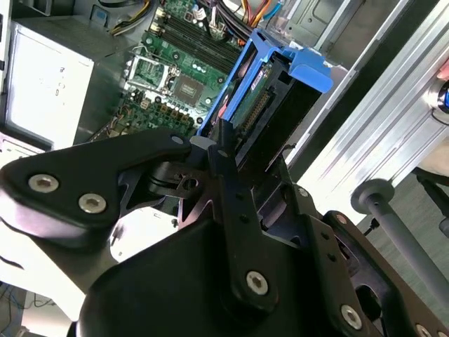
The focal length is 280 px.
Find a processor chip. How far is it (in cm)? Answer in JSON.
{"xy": [187, 89], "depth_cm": 43.3}
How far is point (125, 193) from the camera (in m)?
0.093
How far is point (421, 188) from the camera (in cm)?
150.0
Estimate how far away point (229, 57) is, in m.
0.405
